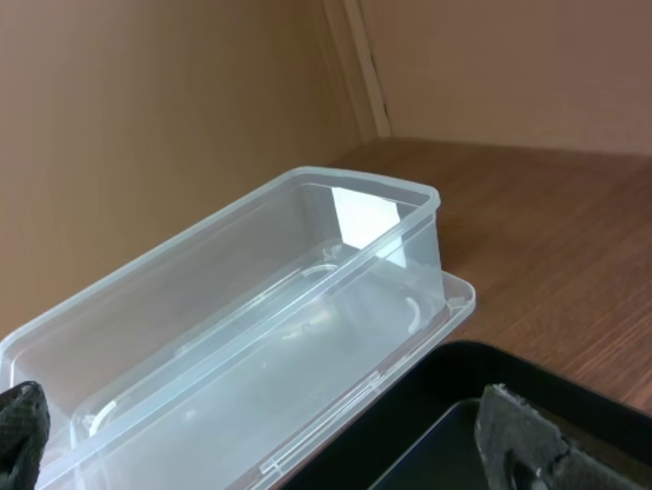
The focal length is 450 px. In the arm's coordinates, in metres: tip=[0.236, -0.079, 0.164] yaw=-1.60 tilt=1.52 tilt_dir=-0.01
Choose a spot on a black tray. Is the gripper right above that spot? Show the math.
Black tray: at (597, 407)
Spot straight below the gripper: below the picture
Error right in the picture ≈ 0.120 m
Error up in the picture ≈ 0.091 m
Picture right, in the arm's axes = (cos(yaw), sin(yaw)) = (cos(-1.60), sin(-1.60)) = (-0.029, -1.000)
Picture up, in the arm's axes = (-sin(yaw), cos(yaw)) = (1.000, -0.029)
Move = error right * picture right + error up * picture up = 0.120 * (-0.029, -1.000) + 0.091 * (1.000, -0.029) = (0.088, -0.123) m
Goal = tip + move = (0.236, -0.079) + (0.088, -0.123) = (0.324, -0.202) m
Distance to move = sqrt(0.088^2 + (-0.123)^2) = 0.151 m
Lined up (within 0.02 m)? 0.151 >= 0.02, so no
